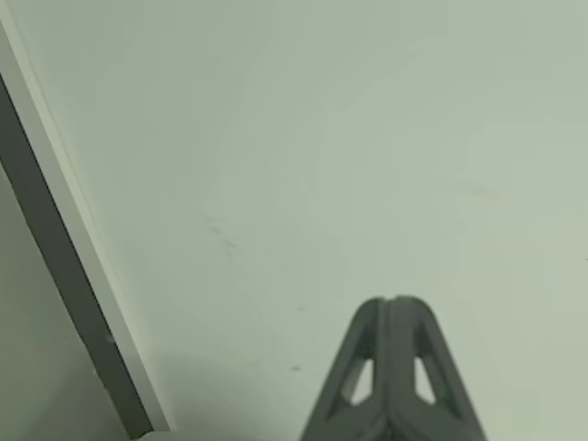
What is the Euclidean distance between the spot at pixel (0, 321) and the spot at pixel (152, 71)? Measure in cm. Around 29.7 cm.
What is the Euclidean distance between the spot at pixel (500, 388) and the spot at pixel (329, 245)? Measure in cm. Around 26.0 cm.
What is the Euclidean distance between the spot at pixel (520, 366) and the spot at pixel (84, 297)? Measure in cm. Around 48.7 cm.
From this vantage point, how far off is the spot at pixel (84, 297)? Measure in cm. I'd estimate 75.6 cm.
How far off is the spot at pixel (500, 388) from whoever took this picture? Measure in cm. Depth: 72.0 cm.
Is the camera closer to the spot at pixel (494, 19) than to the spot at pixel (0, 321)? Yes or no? Yes.
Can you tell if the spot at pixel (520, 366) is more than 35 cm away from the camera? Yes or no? Yes.
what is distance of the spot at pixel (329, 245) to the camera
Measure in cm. About 68.1 cm.
